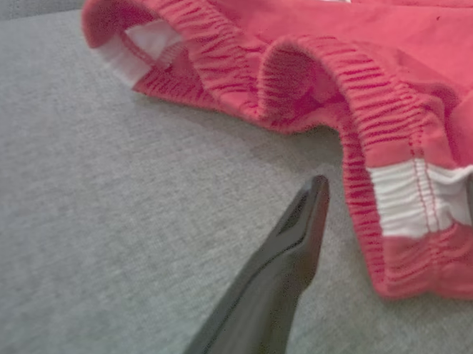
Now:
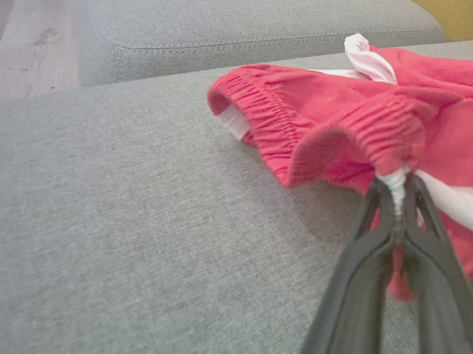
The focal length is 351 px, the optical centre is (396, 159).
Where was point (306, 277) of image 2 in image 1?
[209, 296]
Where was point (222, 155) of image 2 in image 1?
[103, 114]
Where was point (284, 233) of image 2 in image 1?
[180, 228]
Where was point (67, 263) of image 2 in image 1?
out of view
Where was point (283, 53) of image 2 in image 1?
out of view
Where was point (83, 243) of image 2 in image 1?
out of view
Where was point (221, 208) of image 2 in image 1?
[89, 194]
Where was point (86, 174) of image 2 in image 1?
out of view
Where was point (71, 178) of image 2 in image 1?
out of view
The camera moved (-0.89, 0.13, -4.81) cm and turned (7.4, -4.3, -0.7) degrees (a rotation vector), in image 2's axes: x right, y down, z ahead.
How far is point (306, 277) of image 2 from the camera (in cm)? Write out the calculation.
In image 1: (209, 296)
Lens distortion: small
With the camera's turn undone = (209, 296) rotated by (-7.4, 4.3, 0.7) degrees = (230, 343)
Parallax in x = 230 - 306 = -76 px
Pixels from centre = 230 - 396 = -166 px
Depth = (focal length × move right - pixels from centre × move ahead) / parallax = (351 × (-0.89) - (-166) × (-4.81)) / (-76) = (-312.39 - 798.46) / (-76) = -1110.85 / (-76) = 14.6 cm
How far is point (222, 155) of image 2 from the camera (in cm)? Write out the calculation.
In image 1: (103, 114)
Lens distortion: too large to triangulate
Estimated depth ≈ 19.1 cm
